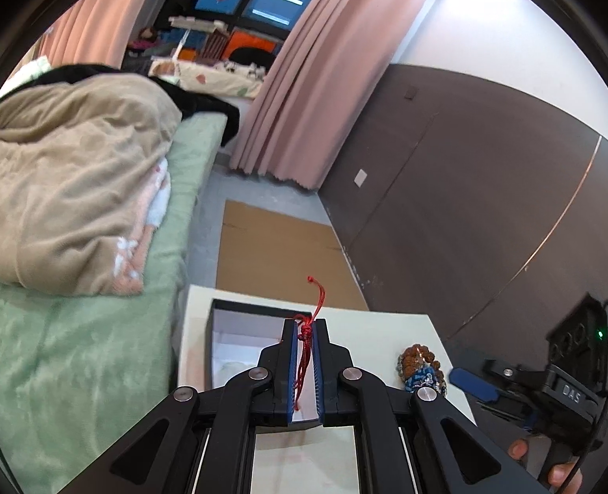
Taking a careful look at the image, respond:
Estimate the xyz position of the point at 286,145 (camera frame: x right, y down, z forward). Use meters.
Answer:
(-0.117, -0.676, 1.520)

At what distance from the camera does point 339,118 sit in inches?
55.74

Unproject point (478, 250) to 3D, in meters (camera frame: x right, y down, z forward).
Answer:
(0.583, 0.002, 0.662)

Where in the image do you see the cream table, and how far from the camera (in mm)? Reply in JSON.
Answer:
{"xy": [384, 324], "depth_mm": 372}

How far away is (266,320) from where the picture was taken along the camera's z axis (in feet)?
0.789

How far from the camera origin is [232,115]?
1068 mm

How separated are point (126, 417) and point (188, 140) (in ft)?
2.349

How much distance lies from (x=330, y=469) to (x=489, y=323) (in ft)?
2.225

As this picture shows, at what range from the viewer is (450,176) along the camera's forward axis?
0.814 metres

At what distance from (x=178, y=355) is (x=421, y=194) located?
1033mm

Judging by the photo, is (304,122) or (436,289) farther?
(304,122)

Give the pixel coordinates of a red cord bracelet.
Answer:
[306,344]

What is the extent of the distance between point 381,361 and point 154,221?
0.396 meters

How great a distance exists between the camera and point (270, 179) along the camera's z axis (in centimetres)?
174.6

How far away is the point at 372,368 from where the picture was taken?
293mm

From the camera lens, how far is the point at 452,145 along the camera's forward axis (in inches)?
32.12

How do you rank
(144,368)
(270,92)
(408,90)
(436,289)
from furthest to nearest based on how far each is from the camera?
1. (270,92)
2. (408,90)
3. (436,289)
4. (144,368)

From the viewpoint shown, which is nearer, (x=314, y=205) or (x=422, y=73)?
(x=422, y=73)

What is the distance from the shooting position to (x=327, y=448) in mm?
186

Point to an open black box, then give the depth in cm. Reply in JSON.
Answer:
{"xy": [238, 327], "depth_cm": 23.9}
